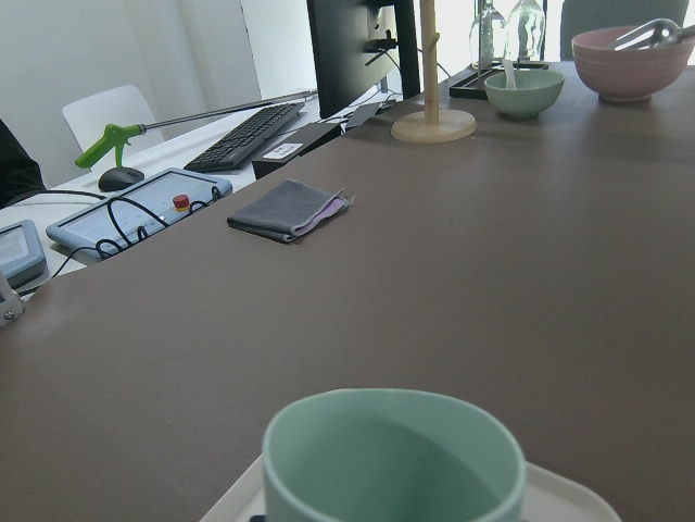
Relative to the camera, the spot at pixel (349,402) sits at a depth of 175mm.
From the look of it, the spot at pixel (33,95) is 2315mm from the camera.
Looking through the camera, the spot at pixel (87,47) is about 2444mm away.
Between the spot at pixel (16,382) and the spot at pixel (99,451), the one lying at greater depth is the spot at pixel (16,382).
The z-distance from the camera to the spot at pixel (442,199) is 670mm.
The camera is separated from the spot at pixel (487,320) by 454mm.
